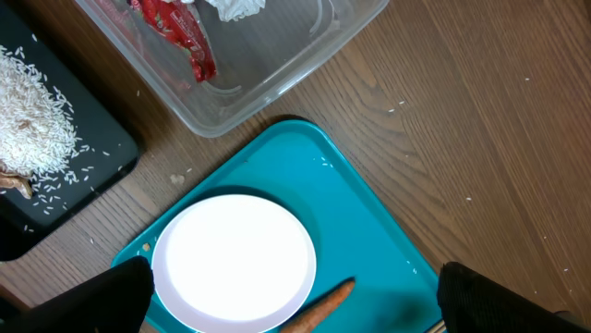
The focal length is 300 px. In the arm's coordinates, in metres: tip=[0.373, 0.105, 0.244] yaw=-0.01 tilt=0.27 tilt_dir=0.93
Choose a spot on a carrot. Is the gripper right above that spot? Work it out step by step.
Carrot: at (315, 314)
Going straight down, the gripper lands at: (260, 145)
Error right in the picture ≈ 0.064 m
Error up in the picture ≈ -0.215 m
Picture right, in the arm's axes = (cos(yaw), sin(yaw)) = (cos(-0.01), sin(-0.01)) = (1.000, -0.010)
Picture up, in the arm's axes = (-sin(yaw), cos(yaw)) = (0.010, 1.000)
Move = error right × picture right + error up × picture up = 0.064 × (1.000, -0.010) + (-0.215) × (0.010, 1.000) = (0.062, -0.216) m
New position = tip + move = (0.373, 0.105) + (0.062, -0.216) = (0.435, -0.111) m
Length of the move = √(0.062² + (-0.216)²) = 0.225 m
Lined up (within 0.02 m)? 0.225 ≥ 0.02, so no
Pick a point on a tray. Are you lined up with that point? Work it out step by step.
Tray: at (290, 169)
Going straight down, the gripper lands at: (260, 145)
Error right in the picture ≈ 0.033 m
Error up in the picture ≈ -0.029 m
Picture right, in the arm's axes = (cos(yaw), sin(yaw)) = (cos(-0.01), sin(-0.01)) = (1.000, -0.010)
Picture up, in the arm's axes = (-sin(yaw), cos(yaw)) = (0.010, 1.000)
Move = error right × picture right + error up × picture up = 0.033 × (1.000, -0.010) + (-0.029) × (0.010, 1.000) = (0.033, -0.029) m
New position = tip + move = (0.373, 0.105) + (0.033, -0.029) = (0.406, 0.076) m
Length of the move = √(0.033² + (-0.029)²) = 0.044 m
Lined up (within 0.02 m)? 0.044 ≥ 0.02, so no
